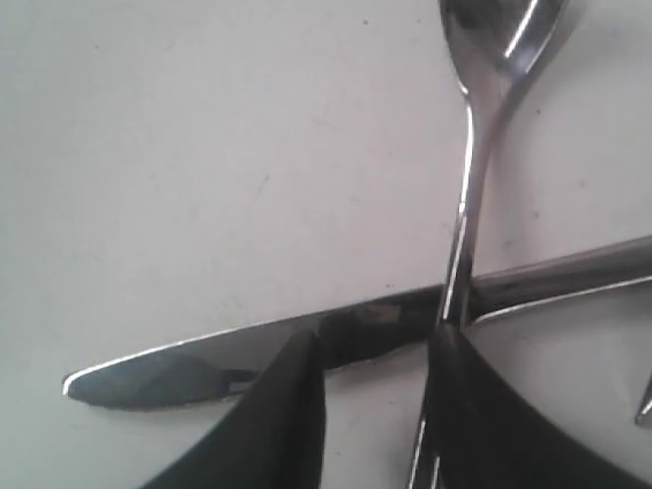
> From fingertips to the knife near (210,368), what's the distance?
37 mm
